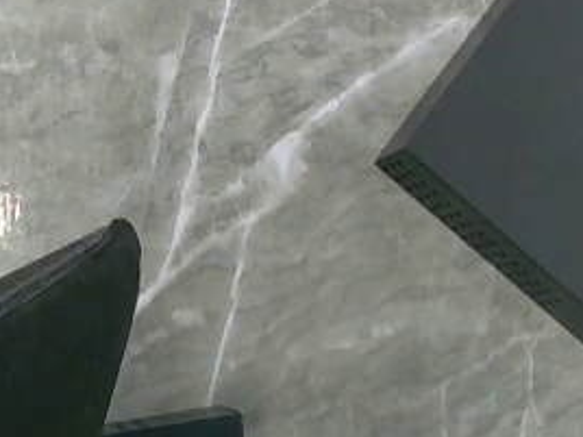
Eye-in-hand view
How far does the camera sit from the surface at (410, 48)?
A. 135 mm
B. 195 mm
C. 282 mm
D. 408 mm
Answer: C. 282 mm
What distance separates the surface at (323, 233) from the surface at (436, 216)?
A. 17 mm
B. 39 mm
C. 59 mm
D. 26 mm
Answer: B. 39 mm
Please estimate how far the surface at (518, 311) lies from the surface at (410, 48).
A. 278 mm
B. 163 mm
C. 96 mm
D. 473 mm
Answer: C. 96 mm
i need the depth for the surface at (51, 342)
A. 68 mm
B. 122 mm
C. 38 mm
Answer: B. 122 mm
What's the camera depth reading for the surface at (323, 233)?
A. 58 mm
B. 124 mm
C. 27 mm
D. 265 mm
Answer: D. 265 mm
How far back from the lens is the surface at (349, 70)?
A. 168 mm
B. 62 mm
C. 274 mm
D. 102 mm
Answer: C. 274 mm
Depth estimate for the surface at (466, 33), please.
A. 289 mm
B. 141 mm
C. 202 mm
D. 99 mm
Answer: A. 289 mm
